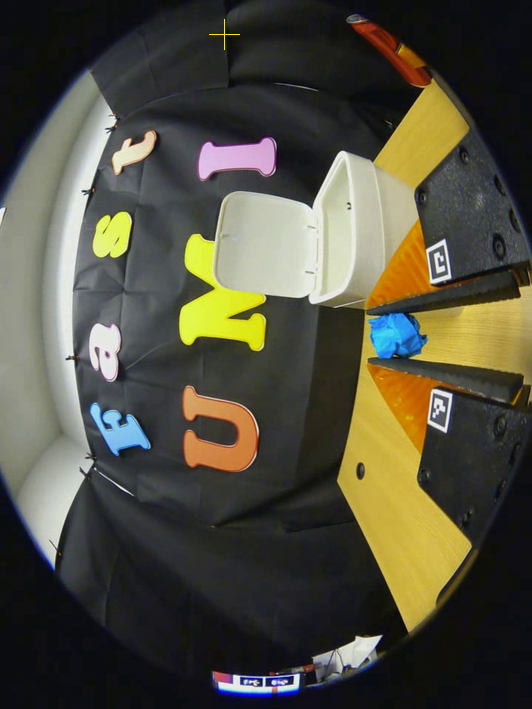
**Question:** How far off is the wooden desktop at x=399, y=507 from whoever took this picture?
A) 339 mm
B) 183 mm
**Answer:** A)

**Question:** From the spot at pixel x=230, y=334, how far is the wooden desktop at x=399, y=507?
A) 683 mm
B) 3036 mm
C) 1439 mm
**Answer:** A)

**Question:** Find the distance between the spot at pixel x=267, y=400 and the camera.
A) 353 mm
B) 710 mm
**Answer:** B)

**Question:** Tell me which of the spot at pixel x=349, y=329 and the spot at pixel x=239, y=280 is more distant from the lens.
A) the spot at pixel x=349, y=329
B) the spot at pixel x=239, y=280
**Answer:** A)

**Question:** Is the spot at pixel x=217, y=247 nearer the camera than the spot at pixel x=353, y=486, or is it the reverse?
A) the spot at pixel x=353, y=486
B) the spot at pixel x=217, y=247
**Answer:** B)

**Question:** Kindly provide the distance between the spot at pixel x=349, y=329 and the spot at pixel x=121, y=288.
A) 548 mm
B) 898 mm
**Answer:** B)

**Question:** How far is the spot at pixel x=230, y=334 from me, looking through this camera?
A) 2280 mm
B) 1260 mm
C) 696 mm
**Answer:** C)

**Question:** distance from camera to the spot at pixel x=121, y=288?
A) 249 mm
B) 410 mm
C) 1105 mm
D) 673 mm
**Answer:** D)

